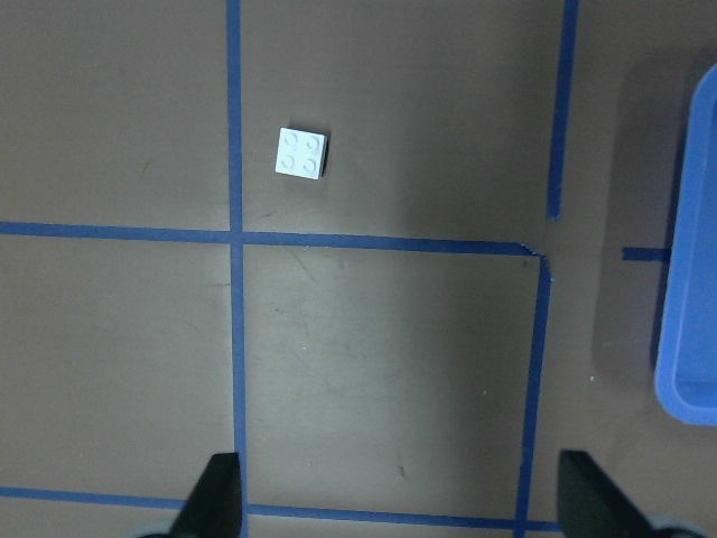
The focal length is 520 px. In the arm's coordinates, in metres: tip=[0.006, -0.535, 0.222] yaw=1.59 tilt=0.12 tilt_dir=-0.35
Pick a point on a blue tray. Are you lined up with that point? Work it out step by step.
Blue tray: pixel (686, 374)
Going straight down, the gripper lands at: (391, 284)
Gap right in the picture ≈ 0.222 m
Gap up in the picture ≈ -0.071 m
Picture right, in the arm's axes = (cos(yaw), sin(yaw)) = (cos(1.59), sin(1.59)) = (-0.019, 1.000)
Picture up, in the arm's axes = (-sin(yaw), cos(yaw)) = (-1.000, -0.019)
Move = gap right · picture right + gap up · picture up = 0.222 · (-0.019, 1.000) + (-0.071) · (-1.000, -0.019) = (0.067, 0.223) m
Target = tip + move = (0.006, -0.535) + (0.067, 0.223) = (0.073, -0.312) m
Distance to move = √(0.067² + 0.223²) = 0.233 m
Lined up (within 0.02 m)? 0.233 ≥ 0.02, so no
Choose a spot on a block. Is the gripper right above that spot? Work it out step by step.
Block: pixel (303, 150)
Going straight down, the gripper lands at: (391, 284)
Gap right in the picture ≈ -0.061 m
Gap up in the picture ≈ 0.096 m
Picture right, in the arm's axes = (cos(yaw), sin(yaw)) = (cos(1.59), sin(1.59)) = (-0.019, 1.000)
Picture up, in the arm's axes = (-sin(yaw), cos(yaw)) = (-1.000, -0.019)
Move = gap right · picture right + gap up · picture up = -0.061 · (-0.019, 1.000) + 0.096 · (-1.000, -0.019) = (-0.095, -0.063) m
Target = tip + move = (0.006, -0.535) + (-0.095, -0.063) = (-0.089, -0.598) m
Distance to move = √((-0.095)² + (-0.063)²) = 0.114 m
Lined up (within 0.02 m)? 0.114 ≥ 0.02, so no
